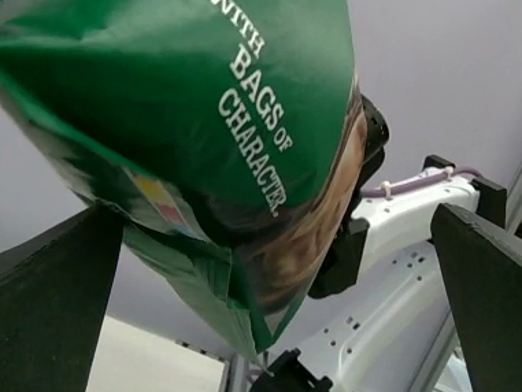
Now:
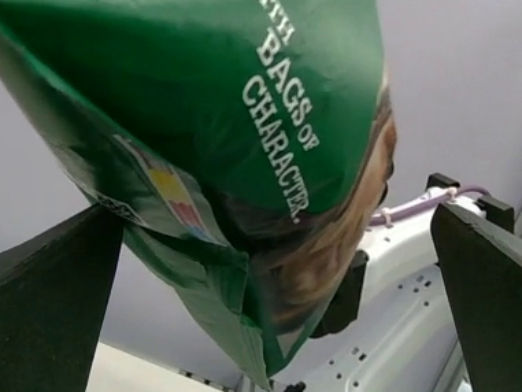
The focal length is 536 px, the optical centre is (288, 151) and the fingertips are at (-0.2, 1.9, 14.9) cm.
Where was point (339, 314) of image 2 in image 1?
[339, 276]
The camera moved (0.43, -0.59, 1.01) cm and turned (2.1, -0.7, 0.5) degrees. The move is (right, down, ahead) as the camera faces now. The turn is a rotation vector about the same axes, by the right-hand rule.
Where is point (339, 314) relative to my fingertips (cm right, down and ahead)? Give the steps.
Same point in image 1: (339, 276)
Lens distortion: too large to triangulate
Estimated depth ≈ 39.3 cm
Right of the camera = (x − centre x) × depth / focal length = (339 − 288) × 39.3 / 536 = 3.7 cm
Down from the camera = (y − centre y) × depth / focal length = (314 − 151) × 39.3 / 536 = 12.0 cm
Offset = (right, down, depth) − fingertips = (3.7, 12.0, 39.3) − (-0.2, 1.9, 14.9) = (3.9, 10.1, 24.4) cm
Between the fingers? no
